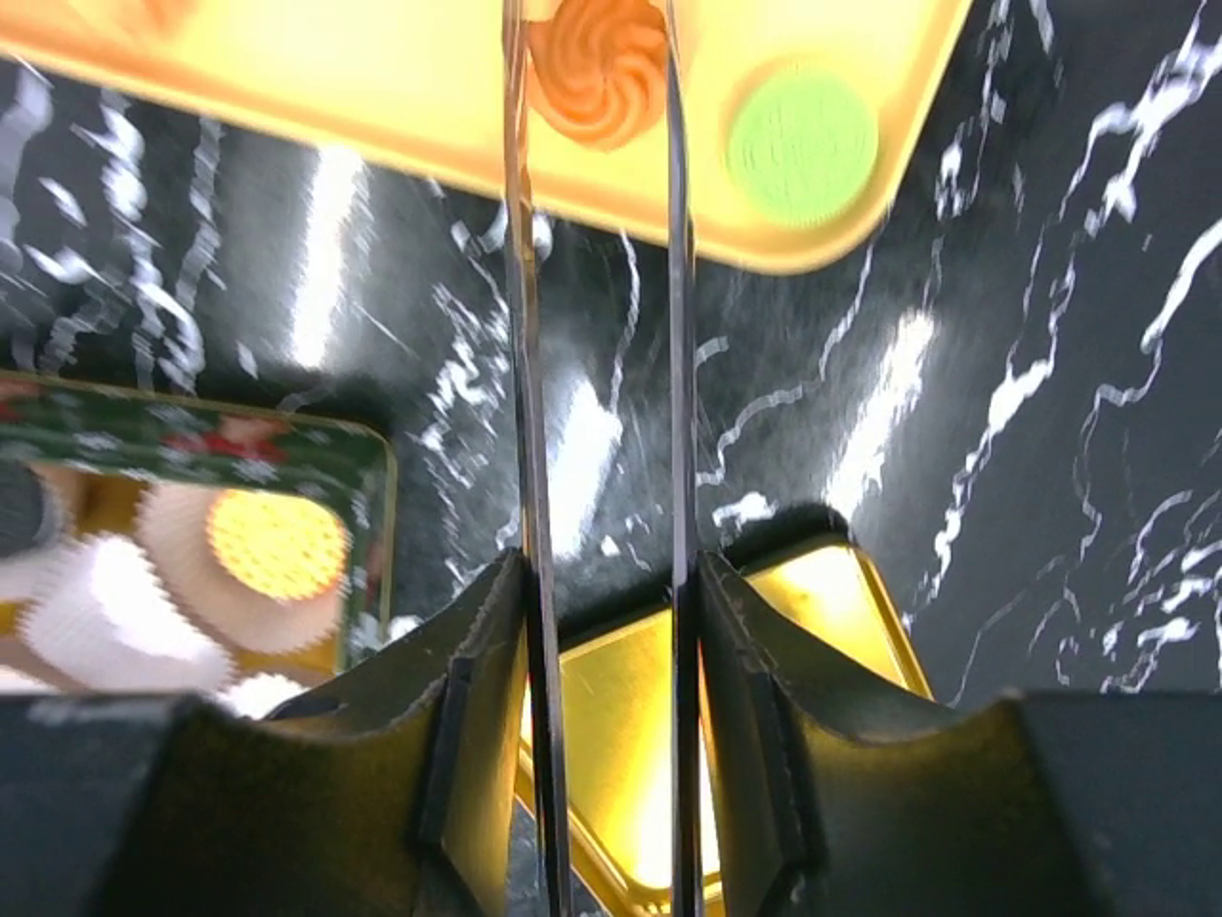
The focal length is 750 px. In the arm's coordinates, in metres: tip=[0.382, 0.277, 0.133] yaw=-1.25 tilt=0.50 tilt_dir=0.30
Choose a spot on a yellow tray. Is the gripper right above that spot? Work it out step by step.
Yellow tray: pixel (392, 77)
Where the gripper would land: (611, 397)
Error right in the image ~ -0.062 m
Error up in the image ~ 0.100 m
Image right, in the arm's axes = (cos(yaw), sin(yaw)) = (cos(-1.25), sin(-1.25)) = (0.315, -0.949)
Image up, in the arm's axes = (-sin(yaw), cos(yaw)) = (0.949, 0.315)
Move = error right * image right + error up * image up = -0.062 * (0.315, -0.949) + 0.100 * (0.949, 0.315) = (0.075, 0.090) m
New position = tip + move = (0.382, 0.277) + (0.075, 0.090) = (0.457, 0.367) m
Length of the move = sqrt(0.075**2 + 0.090**2) = 0.117 m
Lined up (within 0.02 m)? 0.117 >= 0.02, so no
